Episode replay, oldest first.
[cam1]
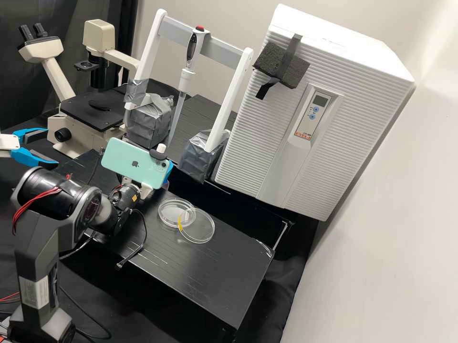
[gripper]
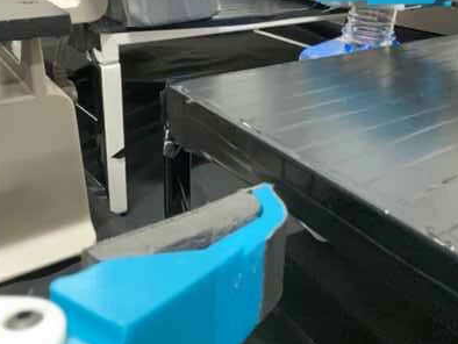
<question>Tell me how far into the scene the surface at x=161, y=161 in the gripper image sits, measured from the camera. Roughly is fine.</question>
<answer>~510 mm</answer>
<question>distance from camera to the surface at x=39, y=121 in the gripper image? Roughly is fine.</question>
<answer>~336 mm</answer>
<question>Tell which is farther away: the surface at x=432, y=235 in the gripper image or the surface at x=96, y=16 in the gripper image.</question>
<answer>the surface at x=96, y=16 in the gripper image</answer>
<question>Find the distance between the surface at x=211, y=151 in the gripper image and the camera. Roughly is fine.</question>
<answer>~240 mm</answer>
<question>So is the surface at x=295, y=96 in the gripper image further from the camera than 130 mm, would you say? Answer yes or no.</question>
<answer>yes</answer>
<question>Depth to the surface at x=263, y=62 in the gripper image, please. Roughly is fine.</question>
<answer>~811 mm</answer>
